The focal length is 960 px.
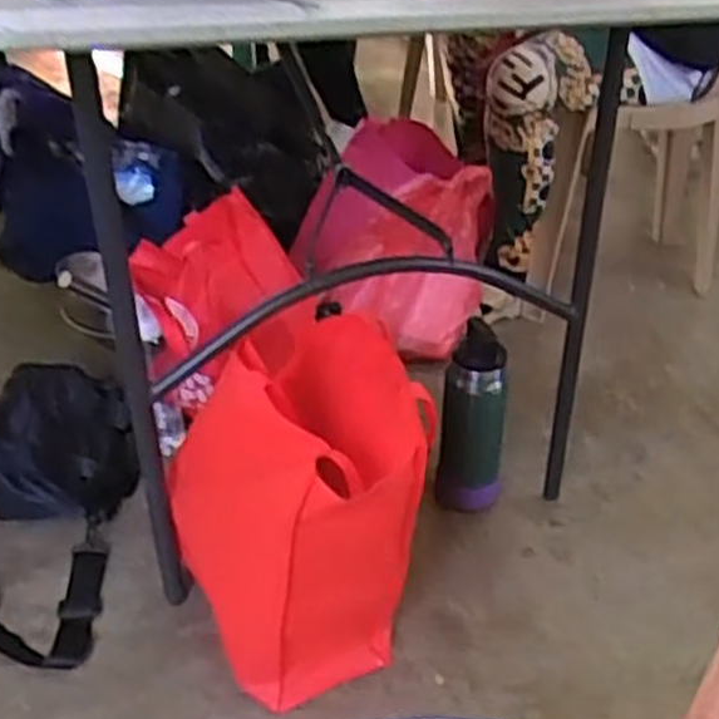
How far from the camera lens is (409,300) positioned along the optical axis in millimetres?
1788

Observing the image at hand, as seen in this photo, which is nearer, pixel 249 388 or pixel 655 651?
pixel 249 388

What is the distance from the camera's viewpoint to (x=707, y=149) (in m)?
2.59

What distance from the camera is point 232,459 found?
1.07 m

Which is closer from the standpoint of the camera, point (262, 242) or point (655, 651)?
point (655, 651)

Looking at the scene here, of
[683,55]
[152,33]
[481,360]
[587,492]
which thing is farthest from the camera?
[683,55]

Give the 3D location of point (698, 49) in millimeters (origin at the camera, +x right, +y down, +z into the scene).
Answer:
(590, -536, 1667)

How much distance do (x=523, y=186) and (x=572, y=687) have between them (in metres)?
0.94

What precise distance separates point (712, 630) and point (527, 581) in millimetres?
262

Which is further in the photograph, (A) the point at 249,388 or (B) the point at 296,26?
(A) the point at 249,388

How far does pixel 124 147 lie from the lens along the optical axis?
2.29 m

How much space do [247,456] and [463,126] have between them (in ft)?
4.84

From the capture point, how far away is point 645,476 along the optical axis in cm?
152.6

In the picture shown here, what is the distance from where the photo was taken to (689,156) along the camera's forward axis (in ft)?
8.32

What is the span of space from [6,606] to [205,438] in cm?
42.5

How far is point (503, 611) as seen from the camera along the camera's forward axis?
4.144 ft

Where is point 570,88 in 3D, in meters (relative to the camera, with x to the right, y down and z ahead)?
(0.375, -0.474, 1.716)

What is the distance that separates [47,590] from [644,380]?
1.07 meters

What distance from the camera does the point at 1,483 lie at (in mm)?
1429

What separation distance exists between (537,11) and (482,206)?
37.89 inches

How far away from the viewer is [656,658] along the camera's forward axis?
1189mm

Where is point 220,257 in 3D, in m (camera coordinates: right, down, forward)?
(-0.214, -0.156, 1.605)

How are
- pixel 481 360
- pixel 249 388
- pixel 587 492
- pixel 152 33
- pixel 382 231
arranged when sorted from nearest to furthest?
pixel 152 33
pixel 249 388
pixel 481 360
pixel 587 492
pixel 382 231
